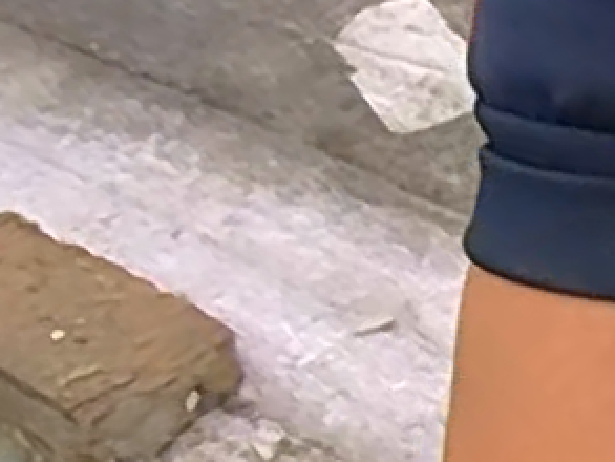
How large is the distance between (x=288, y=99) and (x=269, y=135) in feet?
0.18

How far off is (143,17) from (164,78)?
0.385 feet

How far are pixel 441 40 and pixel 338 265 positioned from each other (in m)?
0.33

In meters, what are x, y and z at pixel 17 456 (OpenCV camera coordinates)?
(-0.178, 0.139, 0.830)

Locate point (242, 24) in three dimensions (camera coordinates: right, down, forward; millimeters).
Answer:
(-64, -205, 1329)

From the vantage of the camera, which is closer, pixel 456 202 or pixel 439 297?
pixel 439 297

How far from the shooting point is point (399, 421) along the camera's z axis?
0.84 meters

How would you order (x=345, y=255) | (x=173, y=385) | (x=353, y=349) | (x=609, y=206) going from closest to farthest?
1. (x=609, y=206)
2. (x=173, y=385)
3. (x=353, y=349)
4. (x=345, y=255)

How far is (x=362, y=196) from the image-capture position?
1073mm

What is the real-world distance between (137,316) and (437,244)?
257 mm

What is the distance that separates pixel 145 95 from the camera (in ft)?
4.05

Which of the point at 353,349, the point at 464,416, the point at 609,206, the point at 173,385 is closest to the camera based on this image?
the point at 609,206

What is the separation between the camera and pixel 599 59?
0.22 metres

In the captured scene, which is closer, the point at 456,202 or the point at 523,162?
the point at 523,162

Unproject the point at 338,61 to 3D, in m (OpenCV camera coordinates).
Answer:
(0.029, -0.157, 1.238)

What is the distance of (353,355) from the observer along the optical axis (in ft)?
2.98

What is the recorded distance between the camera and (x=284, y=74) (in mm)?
1238

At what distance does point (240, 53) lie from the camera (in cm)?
128.7

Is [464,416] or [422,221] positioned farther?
[422,221]

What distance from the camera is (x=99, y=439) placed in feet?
2.66

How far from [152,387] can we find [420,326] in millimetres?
205

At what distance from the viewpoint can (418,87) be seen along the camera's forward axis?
1181 mm

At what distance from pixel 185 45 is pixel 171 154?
19.4 centimetres
